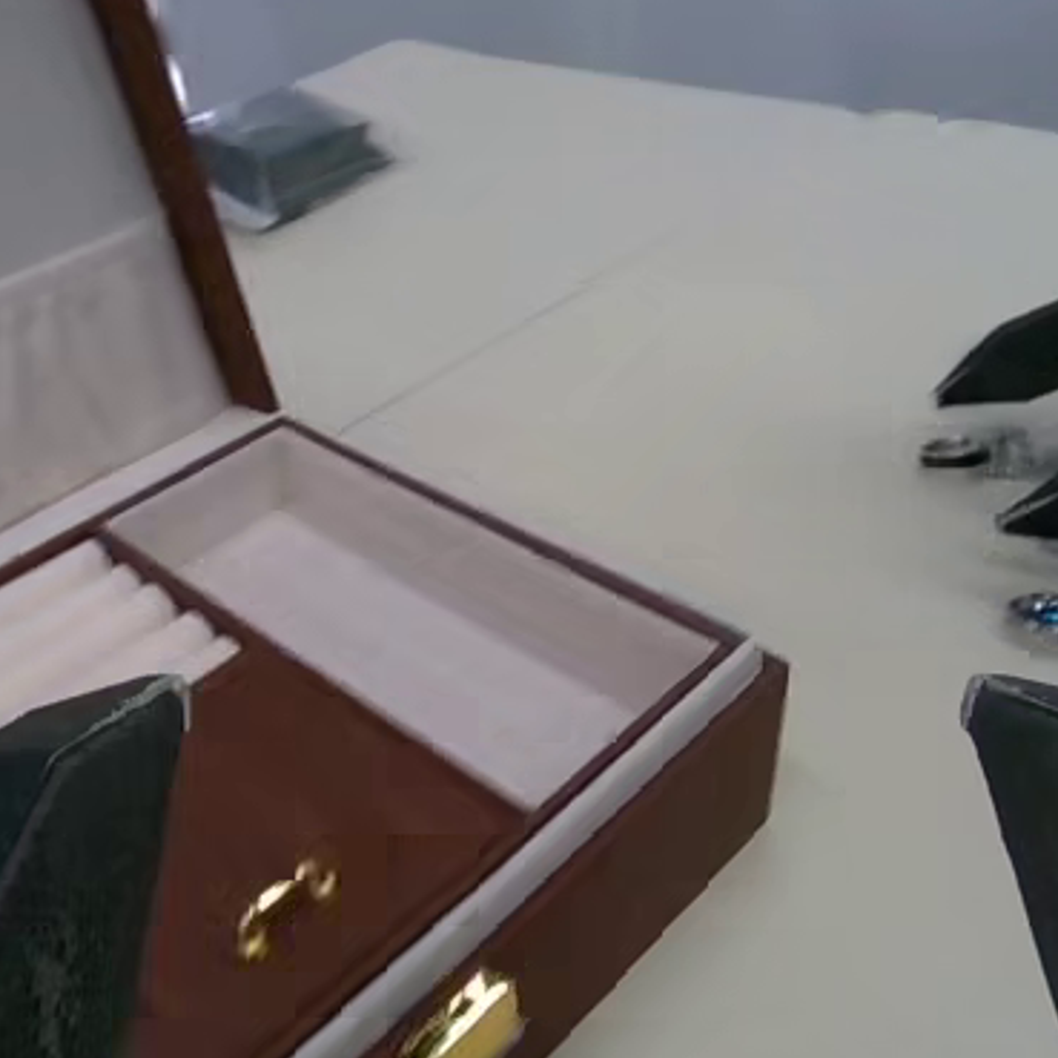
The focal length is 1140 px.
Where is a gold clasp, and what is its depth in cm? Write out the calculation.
Location: (316, 884)
Edge pixels: (239, 947), (326, 868)
Span in the image = √((326 − 239)² + (947 − 868)²) = 118 px
True span ≈ 2.0 cm
Distance from the camera = focal length × true span ÷ span in the image = 1140 × 2.0 ÷ 118 = 19.3 cm
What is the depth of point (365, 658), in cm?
28.1
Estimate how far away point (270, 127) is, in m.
0.613
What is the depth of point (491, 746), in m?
0.247
